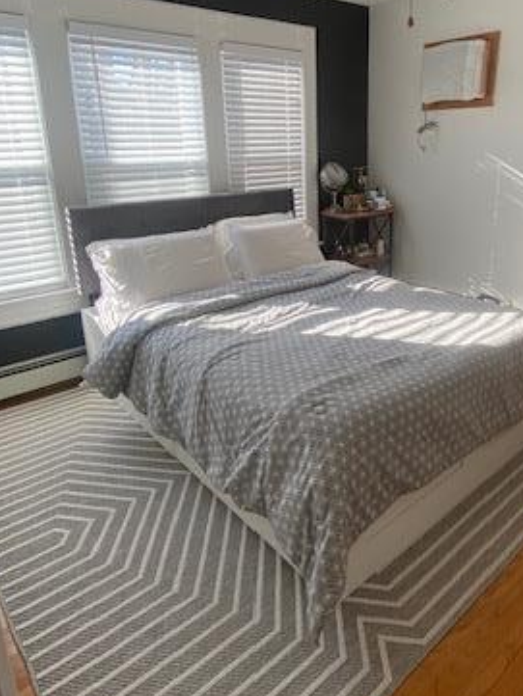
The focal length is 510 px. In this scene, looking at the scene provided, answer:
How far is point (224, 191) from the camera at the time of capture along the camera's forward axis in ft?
11.6

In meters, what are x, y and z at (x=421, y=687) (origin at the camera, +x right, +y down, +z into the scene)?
(0.45, 0.91, 1.47)

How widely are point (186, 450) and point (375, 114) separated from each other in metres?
3.25

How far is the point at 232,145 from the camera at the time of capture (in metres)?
3.46

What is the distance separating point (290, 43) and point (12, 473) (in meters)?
3.16

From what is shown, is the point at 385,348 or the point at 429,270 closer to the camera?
the point at 385,348

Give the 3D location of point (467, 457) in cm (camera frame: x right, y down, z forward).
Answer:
(81, 42, 196)

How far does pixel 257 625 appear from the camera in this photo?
5.58 feet

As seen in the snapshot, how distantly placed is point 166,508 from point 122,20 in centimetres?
262

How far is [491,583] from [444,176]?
9.57 ft

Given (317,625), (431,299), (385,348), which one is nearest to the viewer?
(317,625)

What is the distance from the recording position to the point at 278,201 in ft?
12.1

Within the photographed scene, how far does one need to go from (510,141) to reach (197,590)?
318 cm

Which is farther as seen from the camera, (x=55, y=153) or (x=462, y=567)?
(x=55, y=153)

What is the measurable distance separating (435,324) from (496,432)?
0.54m

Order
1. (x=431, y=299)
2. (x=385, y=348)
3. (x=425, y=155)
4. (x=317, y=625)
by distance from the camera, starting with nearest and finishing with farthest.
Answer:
1. (x=317, y=625)
2. (x=385, y=348)
3. (x=431, y=299)
4. (x=425, y=155)

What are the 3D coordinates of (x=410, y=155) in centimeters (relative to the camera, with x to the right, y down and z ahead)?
(121, -157, 385)

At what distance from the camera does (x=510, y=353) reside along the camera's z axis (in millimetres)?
1977

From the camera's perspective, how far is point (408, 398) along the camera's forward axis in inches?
67.1

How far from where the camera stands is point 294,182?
151 inches

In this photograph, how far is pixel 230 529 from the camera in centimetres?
208

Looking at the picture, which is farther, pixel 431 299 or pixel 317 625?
pixel 431 299

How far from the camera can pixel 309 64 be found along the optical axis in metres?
3.60
